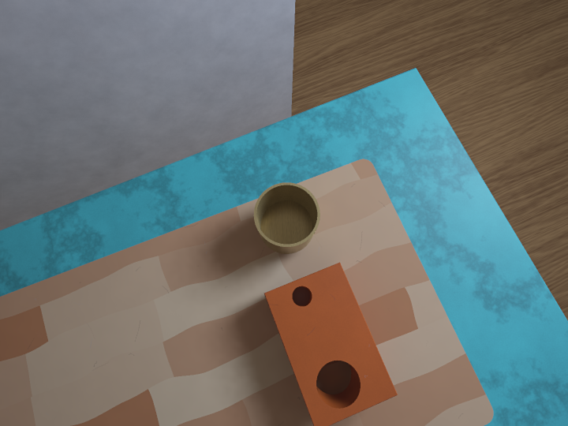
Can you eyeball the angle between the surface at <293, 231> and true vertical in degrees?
90 deg
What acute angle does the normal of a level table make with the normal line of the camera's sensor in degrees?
14 deg
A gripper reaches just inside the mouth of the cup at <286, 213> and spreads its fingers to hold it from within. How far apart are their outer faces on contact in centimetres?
4.6 cm
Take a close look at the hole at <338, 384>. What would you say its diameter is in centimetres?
3.1 cm
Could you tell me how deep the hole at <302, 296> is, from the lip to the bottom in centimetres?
1.9 cm
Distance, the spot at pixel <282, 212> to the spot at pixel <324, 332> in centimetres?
10.7 cm
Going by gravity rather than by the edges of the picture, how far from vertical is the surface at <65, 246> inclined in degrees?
90 deg
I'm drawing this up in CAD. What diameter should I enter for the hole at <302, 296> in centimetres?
1.5 cm
